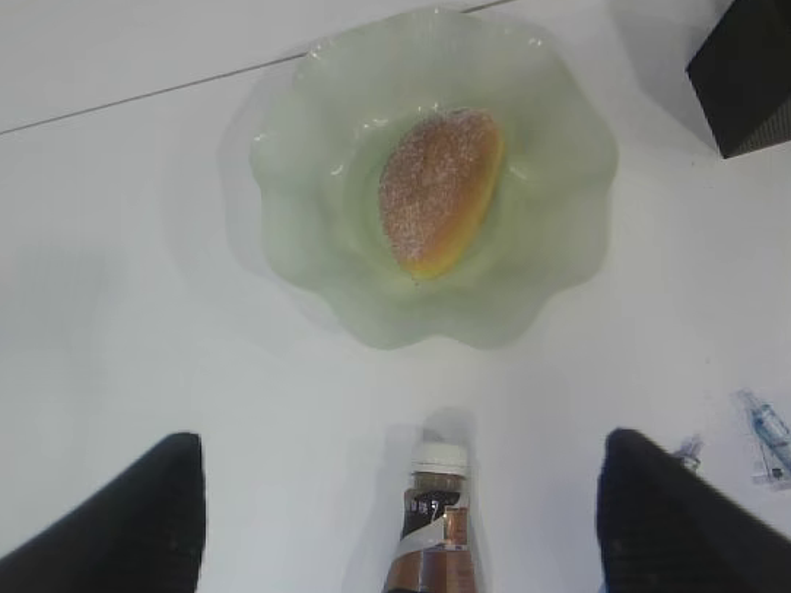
Tell me whether the plate seen at (374, 79) is left or right of the end effector. -> left
how far is the black pen holder seen at (772, 75) off the gripper centerline, left or right? Don't use digits. -> twenty-one centimetres to the right
After going 16 centimetres forward, am I still short of the black pen holder seen at (772, 75)? -> yep
How far do the arm's fingertips sit from the bread seen at (441, 170)? Don't use digits. -> thirty-one centimetres
how far ahead of the gripper tips is the plate seen at (374, 79) along its axis
Don't use digits. -> thirty-eight centimetres
My hand camera: how far up or down to the plate seen at (374, 79) from my aim? Don't use digits. -> three centimetres up
